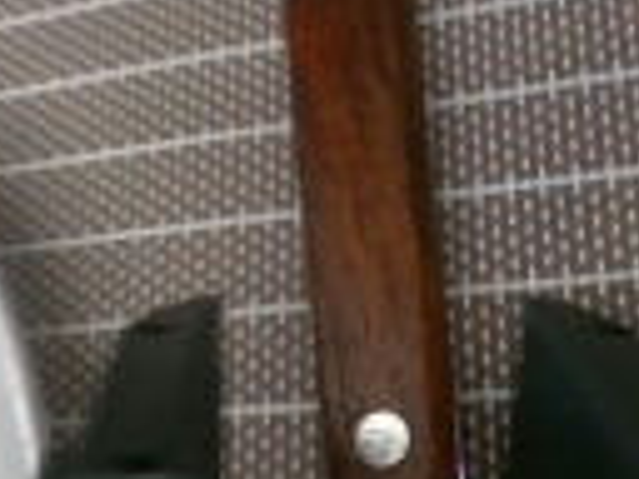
- Is the spot at pixel (132, 47) more in the foreground than the spot at pixel (376, 17)?
- no
- Does the camera see the spot at pixel (67, 212) at a greater distance than the spot at pixel (626, 296)?
- yes
- Depth of the spot at pixel (361, 22) from the viewer?
- 137 millimetres
- Compute the depth of the spot at pixel (416, 286) in camera coordinates.
- 120 millimetres
